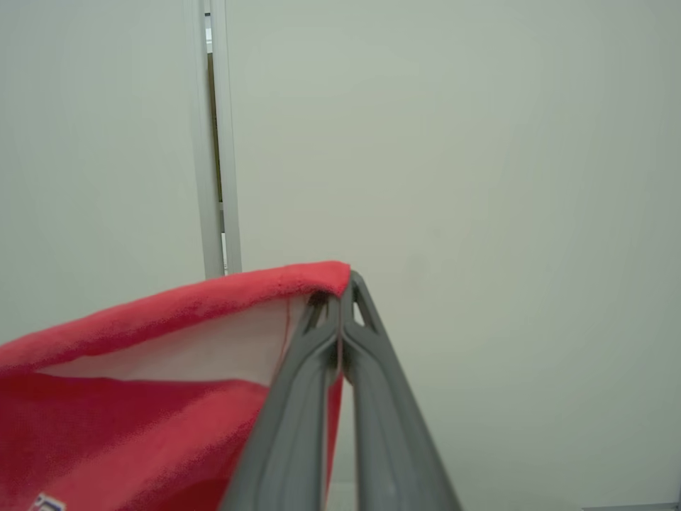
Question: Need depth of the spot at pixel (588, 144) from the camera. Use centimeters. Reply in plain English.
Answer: From the lens, the spot at pixel (588, 144) is about 66.4 centimeters away.

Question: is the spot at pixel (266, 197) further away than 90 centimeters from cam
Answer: No

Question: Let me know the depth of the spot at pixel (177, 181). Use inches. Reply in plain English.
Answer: The spot at pixel (177, 181) is at a depth of 28.0 inches.

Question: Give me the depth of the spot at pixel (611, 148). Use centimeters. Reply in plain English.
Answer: The spot at pixel (611, 148) lies at roughly 66.4 centimeters from the camera.

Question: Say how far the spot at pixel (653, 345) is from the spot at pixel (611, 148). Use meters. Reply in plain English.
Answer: The spot at pixel (653, 345) and the spot at pixel (611, 148) are 0.401 meters apart.

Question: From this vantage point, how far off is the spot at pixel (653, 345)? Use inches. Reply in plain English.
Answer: From where the picture was taken, the spot at pixel (653, 345) is about 27.4 inches away.

